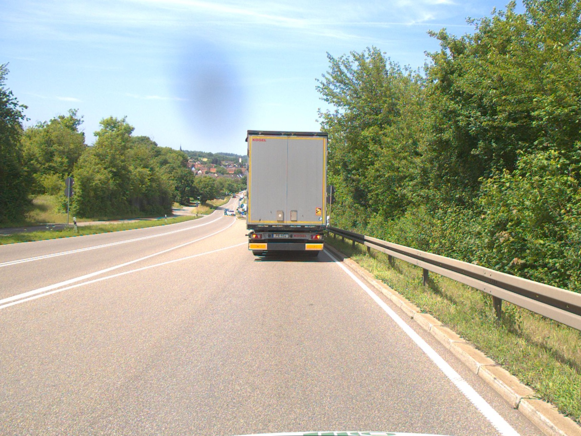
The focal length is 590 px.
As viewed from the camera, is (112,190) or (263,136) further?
(112,190)

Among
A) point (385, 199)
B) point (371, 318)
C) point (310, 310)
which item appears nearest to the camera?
point (371, 318)

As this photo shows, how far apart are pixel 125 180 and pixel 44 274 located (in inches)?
2703

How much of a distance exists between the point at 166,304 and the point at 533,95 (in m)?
8.67

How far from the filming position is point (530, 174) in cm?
1210

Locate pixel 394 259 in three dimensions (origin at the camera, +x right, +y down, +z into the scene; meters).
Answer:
(2.72, 1.04, 15.31)

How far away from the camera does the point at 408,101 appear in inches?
1222

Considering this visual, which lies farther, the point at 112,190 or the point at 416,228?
the point at 112,190

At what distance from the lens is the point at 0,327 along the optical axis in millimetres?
7700

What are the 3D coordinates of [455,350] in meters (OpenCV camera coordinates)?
(1.84, 1.41, 6.46)

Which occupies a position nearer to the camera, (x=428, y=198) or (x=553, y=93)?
(x=553, y=93)

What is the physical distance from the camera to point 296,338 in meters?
7.27

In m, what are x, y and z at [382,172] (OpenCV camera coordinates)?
(4.47, -2.08, 28.21)

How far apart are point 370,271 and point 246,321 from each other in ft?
22.3

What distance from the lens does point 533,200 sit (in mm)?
10587

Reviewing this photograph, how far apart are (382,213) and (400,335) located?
78.1 ft

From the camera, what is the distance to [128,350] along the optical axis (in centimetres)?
653

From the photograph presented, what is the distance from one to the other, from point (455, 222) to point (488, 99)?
4184 millimetres

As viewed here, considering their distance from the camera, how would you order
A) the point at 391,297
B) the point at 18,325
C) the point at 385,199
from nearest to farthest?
the point at 18,325 → the point at 391,297 → the point at 385,199

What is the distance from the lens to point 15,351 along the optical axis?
647 cm

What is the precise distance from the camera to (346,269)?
642 inches

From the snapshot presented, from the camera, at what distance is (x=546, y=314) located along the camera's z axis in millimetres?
5681

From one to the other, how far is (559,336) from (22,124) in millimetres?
43795
